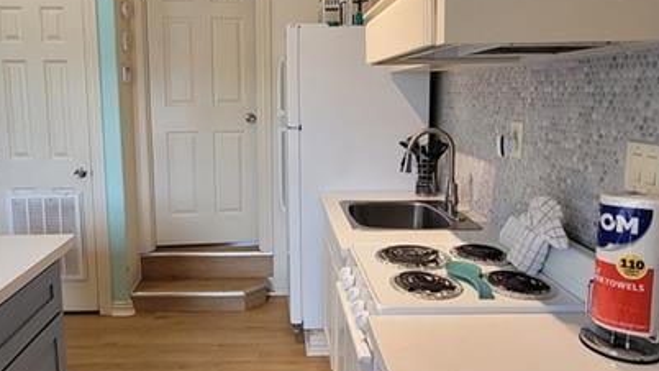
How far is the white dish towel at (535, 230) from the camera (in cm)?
144.3
